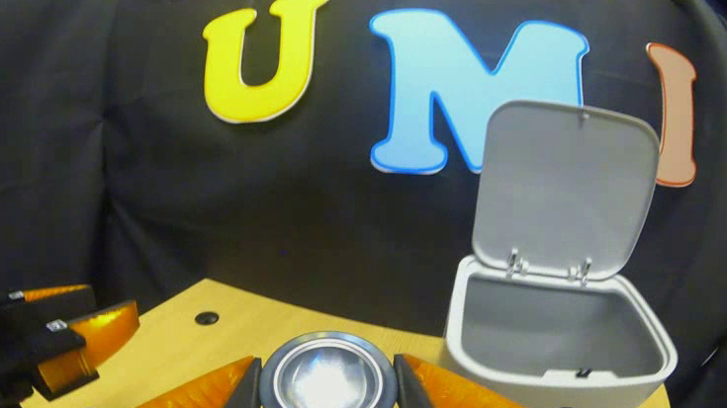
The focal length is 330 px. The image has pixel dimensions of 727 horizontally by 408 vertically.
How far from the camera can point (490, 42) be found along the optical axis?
397 millimetres

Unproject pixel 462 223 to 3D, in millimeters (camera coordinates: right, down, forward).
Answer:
(158, 33, 483)

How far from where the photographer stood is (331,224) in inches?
21.58

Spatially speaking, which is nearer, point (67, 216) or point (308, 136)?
point (308, 136)

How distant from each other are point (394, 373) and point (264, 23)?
63.7cm

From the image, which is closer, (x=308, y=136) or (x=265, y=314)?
(x=308, y=136)

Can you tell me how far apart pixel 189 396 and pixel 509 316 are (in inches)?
14.20

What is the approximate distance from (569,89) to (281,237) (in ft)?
1.941

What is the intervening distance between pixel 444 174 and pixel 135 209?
28.36 inches

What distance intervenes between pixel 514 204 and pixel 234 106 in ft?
1.675

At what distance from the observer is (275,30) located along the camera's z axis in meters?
0.487

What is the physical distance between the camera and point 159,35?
53.3 cm

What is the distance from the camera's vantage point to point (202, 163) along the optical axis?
1.948 ft

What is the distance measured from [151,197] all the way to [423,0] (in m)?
0.738

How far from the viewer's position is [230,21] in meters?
0.503

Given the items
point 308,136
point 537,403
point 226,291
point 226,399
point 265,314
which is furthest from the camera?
point 226,291

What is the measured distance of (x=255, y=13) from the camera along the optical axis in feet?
1.600

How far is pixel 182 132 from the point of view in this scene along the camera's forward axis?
1.923 ft

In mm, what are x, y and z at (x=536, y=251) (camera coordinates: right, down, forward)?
(192, 54, 305)

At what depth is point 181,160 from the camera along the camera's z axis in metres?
0.603

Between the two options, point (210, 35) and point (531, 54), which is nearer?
point (531, 54)

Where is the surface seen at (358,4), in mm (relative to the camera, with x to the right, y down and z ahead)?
(5, -388, 437)

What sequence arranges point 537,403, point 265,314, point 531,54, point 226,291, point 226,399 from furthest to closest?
point 226,291 > point 265,314 > point 531,54 > point 537,403 > point 226,399
